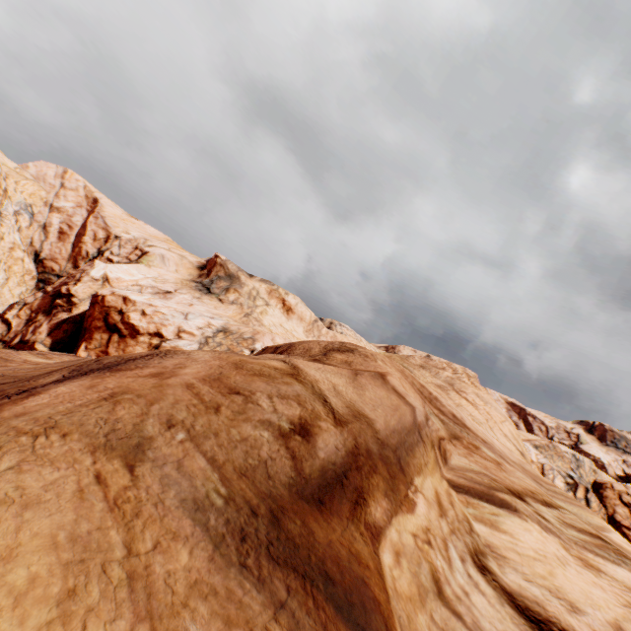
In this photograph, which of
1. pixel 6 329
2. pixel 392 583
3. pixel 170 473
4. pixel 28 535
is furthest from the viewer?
pixel 6 329

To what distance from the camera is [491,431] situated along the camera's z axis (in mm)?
9398

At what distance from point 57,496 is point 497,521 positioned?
16.3 feet

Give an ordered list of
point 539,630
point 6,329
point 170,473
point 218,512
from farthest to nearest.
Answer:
point 6,329
point 539,630
point 170,473
point 218,512

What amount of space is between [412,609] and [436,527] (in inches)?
43.7

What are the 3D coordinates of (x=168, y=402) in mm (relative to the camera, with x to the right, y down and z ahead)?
(-1472, 871, 3150)

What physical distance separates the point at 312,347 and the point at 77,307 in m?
26.0

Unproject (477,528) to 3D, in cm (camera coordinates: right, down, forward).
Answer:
(213, 281, 415)

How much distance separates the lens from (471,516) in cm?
435

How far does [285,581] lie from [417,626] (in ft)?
4.32

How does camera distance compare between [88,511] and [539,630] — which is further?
[539,630]

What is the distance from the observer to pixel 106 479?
202 cm

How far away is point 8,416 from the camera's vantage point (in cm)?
229

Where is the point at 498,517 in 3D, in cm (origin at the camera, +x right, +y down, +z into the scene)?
(251, 277, 433)

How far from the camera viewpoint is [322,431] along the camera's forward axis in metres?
3.52

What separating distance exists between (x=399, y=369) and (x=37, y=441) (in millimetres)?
7408

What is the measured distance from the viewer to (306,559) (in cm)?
231

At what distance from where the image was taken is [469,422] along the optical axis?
771cm

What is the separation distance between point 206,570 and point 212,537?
233mm

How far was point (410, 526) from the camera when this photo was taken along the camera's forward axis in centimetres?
332

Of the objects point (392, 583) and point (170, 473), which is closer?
point (170, 473)

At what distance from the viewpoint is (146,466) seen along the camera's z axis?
241 cm

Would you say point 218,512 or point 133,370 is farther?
point 133,370
